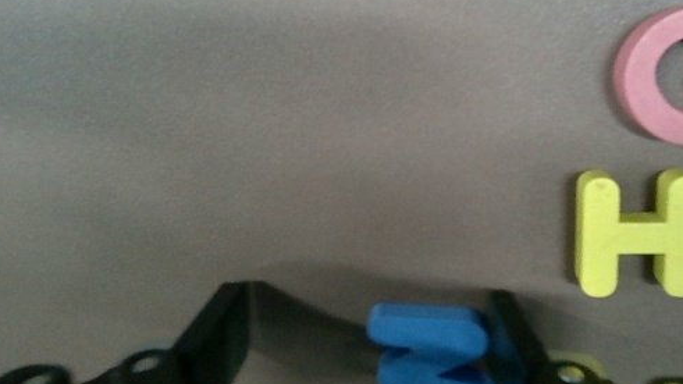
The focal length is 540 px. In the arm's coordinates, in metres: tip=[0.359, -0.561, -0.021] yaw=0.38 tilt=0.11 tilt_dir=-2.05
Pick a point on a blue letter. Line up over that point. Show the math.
Blue letter: at (431, 372)
Going straight down, the gripper lands at: (367, 323)
Error right in the image ≈ 0.021 m
Error up in the image ≈ 0.001 m
Image right, in the arm's axes = (cos(yaw), sin(yaw)) = (cos(0.38), sin(0.38)) = (0.929, 0.371)
Image up, in the arm's axes = (-sin(yaw), cos(yaw)) = (-0.371, 0.929)
Move = error right × image right + error up × image up = 0.021 × (0.929, 0.371) + 0.001 × (-0.371, 0.929) = (0.019, 0.009) m
New position = tip + move = (0.359, -0.561) + (0.019, 0.009) = (0.378, -0.552) m
Length of the move = √(0.019² + 0.009²) = 0.021 m
Lined up to begin with (within 0.02 m)? 0.021 ≥ 0.02, so no
